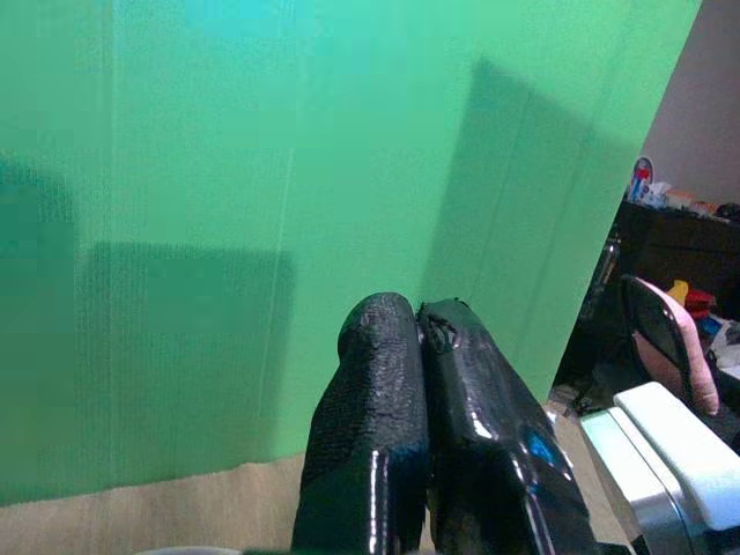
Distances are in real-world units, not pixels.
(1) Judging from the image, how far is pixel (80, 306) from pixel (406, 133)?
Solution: 24.0 centimeters
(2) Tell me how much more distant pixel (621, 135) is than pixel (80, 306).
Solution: 17.3 centimeters
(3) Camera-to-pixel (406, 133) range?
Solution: 34.0 centimeters
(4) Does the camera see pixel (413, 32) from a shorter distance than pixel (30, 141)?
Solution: No
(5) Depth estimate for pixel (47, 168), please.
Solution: 24.5 centimeters
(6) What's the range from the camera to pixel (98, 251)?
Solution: 27.3 centimeters
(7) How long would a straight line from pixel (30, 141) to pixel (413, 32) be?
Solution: 23.3 centimeters
